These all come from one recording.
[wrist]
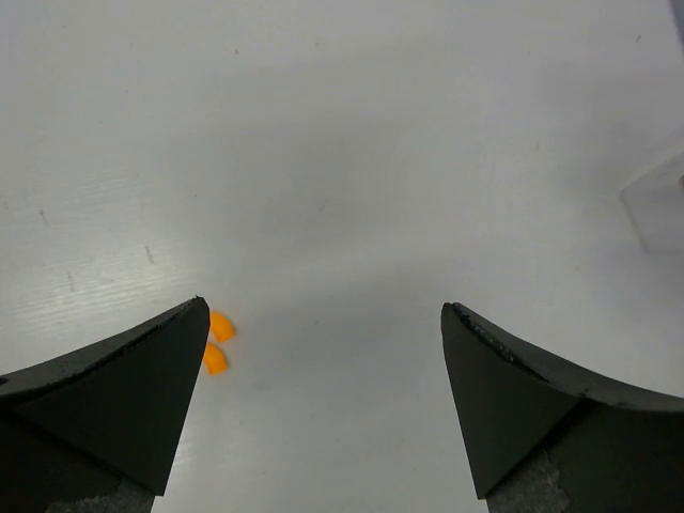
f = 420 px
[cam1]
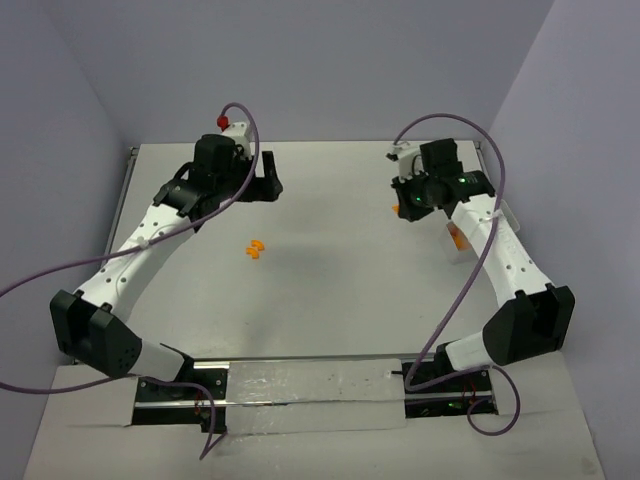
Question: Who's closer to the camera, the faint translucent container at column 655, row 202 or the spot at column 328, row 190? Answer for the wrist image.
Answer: spot at column 328, row 190

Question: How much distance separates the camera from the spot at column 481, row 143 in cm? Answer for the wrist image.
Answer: 46.6

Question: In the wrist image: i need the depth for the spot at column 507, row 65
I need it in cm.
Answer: 48.5

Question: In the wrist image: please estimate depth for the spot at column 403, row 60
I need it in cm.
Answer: 44.8

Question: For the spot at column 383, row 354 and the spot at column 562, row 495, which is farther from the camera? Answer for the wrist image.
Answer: spot at column 383, row 354

